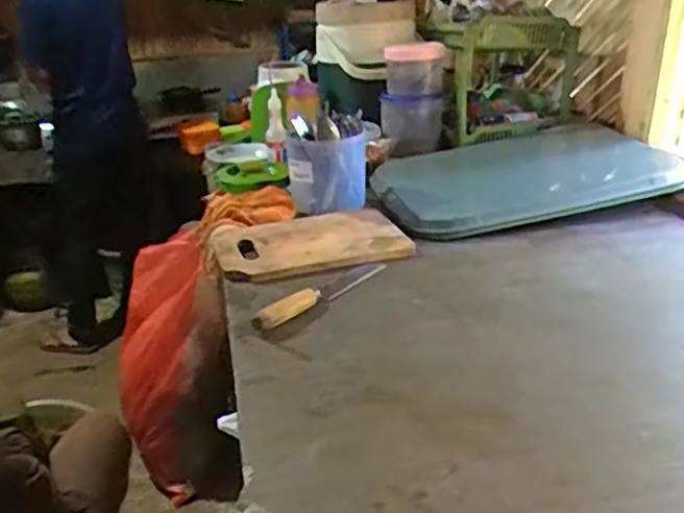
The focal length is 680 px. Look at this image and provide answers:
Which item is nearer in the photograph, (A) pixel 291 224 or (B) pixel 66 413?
(A) pixel 291 224

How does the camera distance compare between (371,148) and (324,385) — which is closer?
(324,385)

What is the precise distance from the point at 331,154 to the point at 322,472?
71.3 centimetres

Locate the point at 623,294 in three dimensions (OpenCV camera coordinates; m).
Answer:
(0.380, 0.051, 0.922)

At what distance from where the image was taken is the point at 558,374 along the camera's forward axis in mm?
776

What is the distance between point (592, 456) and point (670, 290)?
37.8 centimetres

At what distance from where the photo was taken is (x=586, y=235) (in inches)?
43.61

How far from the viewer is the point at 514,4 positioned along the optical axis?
1.504m

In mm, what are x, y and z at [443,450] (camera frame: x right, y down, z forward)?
(95, 182, 638)

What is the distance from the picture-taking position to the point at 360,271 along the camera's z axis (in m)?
1.022

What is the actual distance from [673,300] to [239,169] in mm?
878

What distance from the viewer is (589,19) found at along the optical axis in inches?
62.75

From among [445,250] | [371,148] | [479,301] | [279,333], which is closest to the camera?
[279,333]

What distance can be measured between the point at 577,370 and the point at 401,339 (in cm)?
20.6

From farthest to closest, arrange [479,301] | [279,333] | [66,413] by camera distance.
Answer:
1. [66,413]
2. [479,301]
3. [279,333]

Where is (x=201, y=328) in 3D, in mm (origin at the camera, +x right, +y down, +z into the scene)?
(-369, 190, 1792)

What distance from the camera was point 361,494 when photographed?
58.6cm

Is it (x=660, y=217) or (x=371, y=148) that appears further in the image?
(x=371, y=148)

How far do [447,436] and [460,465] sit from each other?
42 millimetres

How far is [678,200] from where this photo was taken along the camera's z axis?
3.891ft

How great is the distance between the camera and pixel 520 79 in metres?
1.930

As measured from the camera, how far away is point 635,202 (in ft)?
3.910

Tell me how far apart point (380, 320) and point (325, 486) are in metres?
0.314
